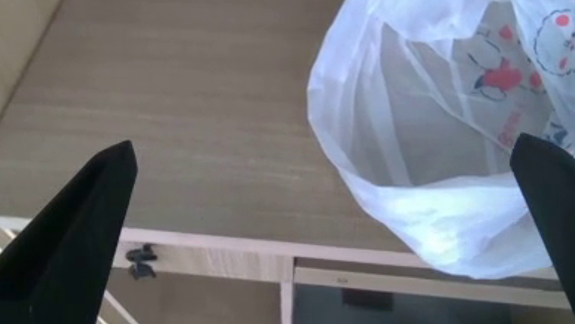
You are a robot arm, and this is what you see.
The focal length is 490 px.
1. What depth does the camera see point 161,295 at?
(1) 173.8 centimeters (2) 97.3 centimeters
2
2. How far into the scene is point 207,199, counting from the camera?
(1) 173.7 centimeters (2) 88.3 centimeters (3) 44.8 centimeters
3
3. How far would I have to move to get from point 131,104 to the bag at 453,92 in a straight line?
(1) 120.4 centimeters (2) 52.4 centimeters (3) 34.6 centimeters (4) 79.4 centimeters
3
